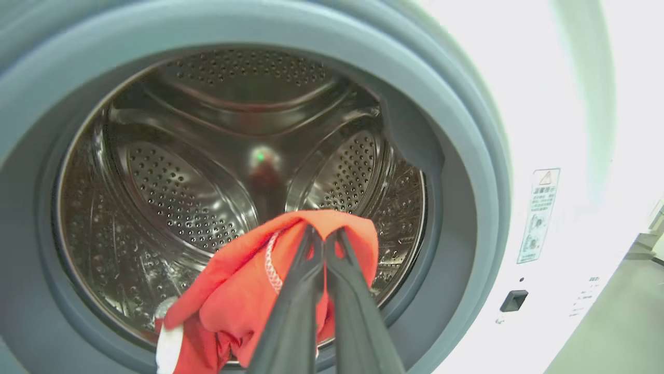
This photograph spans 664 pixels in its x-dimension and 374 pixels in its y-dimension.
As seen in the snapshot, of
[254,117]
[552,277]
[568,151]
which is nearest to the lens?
[568,151]

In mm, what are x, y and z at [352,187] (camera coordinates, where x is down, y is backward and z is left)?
(13, -491, -45)

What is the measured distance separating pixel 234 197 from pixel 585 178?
44.0cm

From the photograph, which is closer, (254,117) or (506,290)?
(506,290)

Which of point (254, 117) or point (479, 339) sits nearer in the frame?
point (479, 339)

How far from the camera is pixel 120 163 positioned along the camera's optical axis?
1.024 ft

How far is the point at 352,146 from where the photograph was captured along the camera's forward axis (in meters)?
0.46

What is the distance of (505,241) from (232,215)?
397mm

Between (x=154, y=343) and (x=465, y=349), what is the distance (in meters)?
0.27

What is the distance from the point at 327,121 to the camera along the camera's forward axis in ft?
1.37

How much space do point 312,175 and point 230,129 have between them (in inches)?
6.26

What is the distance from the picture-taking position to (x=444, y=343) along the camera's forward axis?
200mm

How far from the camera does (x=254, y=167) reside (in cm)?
43.4

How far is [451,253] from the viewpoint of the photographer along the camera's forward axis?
206 mm

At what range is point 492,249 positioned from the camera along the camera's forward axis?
0.17 meters

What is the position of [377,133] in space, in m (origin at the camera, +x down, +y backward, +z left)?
(-0.085, -0.453, -0.087)

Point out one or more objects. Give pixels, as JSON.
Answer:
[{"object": "perforated steel drum", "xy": [177, 181]}, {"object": "clothes", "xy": [227, 296]}, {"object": "grey seal", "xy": [467, 156]}]

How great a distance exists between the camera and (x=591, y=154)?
0.487 ft
